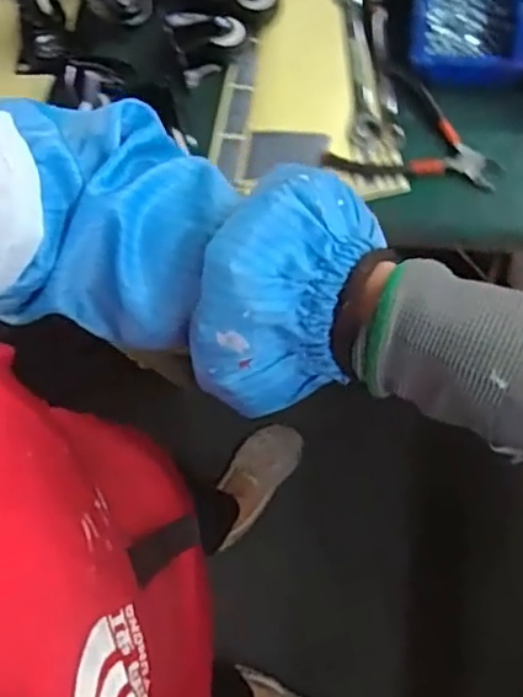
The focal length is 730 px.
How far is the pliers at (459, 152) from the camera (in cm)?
63.3
